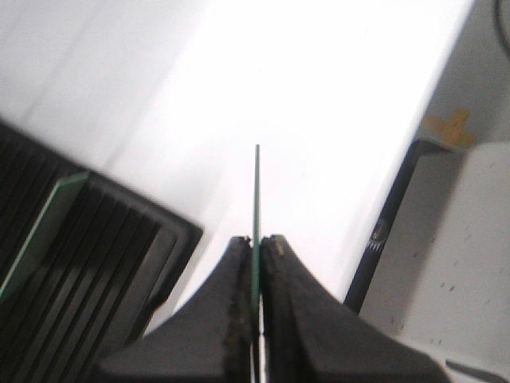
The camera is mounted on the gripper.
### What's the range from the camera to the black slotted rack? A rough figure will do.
approx. 24 centimeters

